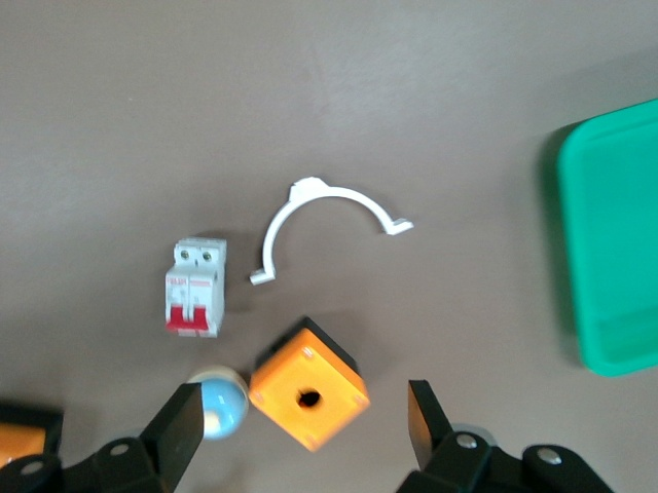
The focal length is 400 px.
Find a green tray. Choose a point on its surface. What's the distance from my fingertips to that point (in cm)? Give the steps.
Where the fingertips would meet: at (305, 392), depth ≈ 16.4 cm
Green tray: at (609, 156), depth ≈ 37.5 cm
Forward = object depth - fingertip depth = 37.5 - 16.4 = 21.1 cm
Right of the fingertips ≈ 27.5 cm
Down from the fingertips ≈ -14.7 cm
Straight-line distance = sqrt(forward^2 + right^2 + down^2) = sqrt(21.1^2 + 27.5^2 + (-14.7)^2) = 37.7 cm
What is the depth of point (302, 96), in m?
0.34
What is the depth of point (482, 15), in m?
0.34
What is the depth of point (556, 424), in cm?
45.5
